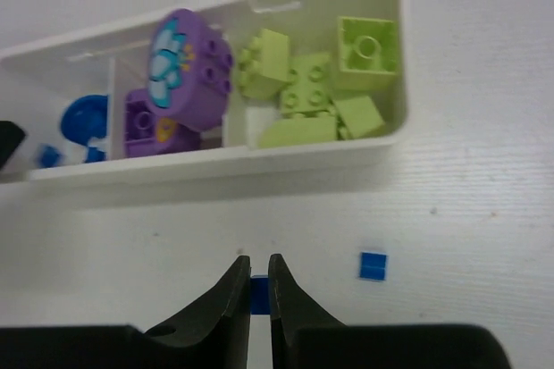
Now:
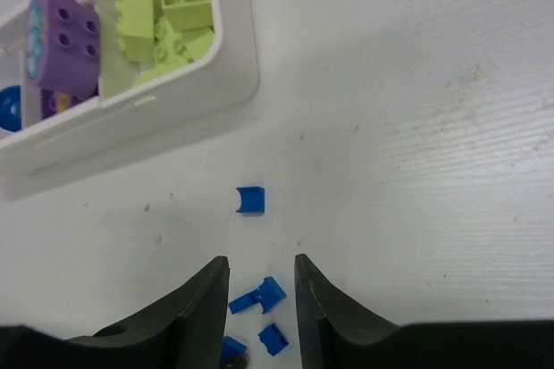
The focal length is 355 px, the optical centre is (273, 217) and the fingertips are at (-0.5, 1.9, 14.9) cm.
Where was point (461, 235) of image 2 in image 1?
out of view
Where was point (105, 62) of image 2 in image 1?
[230, 97]
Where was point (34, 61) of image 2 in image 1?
[164, 88]
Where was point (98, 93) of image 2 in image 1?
[221, 131]
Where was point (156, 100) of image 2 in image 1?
[302, 158]
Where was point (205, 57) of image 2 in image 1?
[388, 137]
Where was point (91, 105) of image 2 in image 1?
[237, 152]
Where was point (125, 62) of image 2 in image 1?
[240, 96]
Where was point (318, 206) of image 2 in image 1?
[444, 282]
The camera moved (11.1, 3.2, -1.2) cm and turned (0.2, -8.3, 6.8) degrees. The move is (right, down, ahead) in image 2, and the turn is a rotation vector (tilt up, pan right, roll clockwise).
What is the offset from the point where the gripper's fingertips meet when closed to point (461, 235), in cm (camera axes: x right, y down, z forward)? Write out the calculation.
Same point in image 1: out of view, so can't triangulate
Depth ≈ 17.3 cm
Right of the camera = (x − centre x) × depth / focal length = (461 − 273) × 17.3 / 355 = 9.2 cm
Down from the camera = (y − centre y) × depth / focal length = (235 − 217) × 17.3 / 355 = 0.9 cm
From the fingertips = (right, down, depth) − fingertips = (9.2, 0.9, 17.3) − (-0.5, 1.9, 14.9) = (9.7, -1.0, 2.4) cm
Would closing now pinch that exact spot? no
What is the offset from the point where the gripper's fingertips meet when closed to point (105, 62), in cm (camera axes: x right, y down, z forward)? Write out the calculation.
Same point in image 1: (230, 97)
Lens distortion: small
With the camera's turn undone = (230, 97) rotated by (-0.2, 8.3, -6.8) degrees = (268, 102)
Disparity in x = 268 − 105 = 163 px
Pixels from centre = 268 − 273 = -5 px
Depth = (focal length × move right − pixels from centre × move ahead) / disparity = (355 × 11.1 − (-5) × (-1.2)) / 163 = (3940.5 − 6) / 163 = 3934.5 / 163 = 24.1 cm
Right of the camera ≈ -11.5 cm
Down from the camera ≈ -10.7 cm
From the fingertips = (right, down, depth) − fingertips = (-11.5, -10.7, 24.1) − (-0.5, 1.9, 14.9) = (-11.0, -12.6, 9.2) cm
Would closing now pinch that exact spot? no
